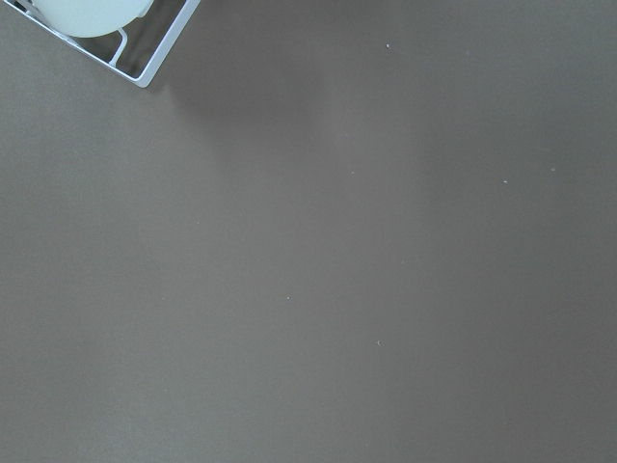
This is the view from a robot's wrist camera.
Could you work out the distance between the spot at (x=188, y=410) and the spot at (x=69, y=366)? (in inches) 3.8in.
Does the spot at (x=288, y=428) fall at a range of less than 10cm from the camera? No.
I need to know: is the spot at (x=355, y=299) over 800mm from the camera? No.
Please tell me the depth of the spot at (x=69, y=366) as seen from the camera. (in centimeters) 34.0cm.
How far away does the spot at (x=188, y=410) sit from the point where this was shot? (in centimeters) 33.4cm.
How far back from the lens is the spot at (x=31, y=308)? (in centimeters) 34.4cm.
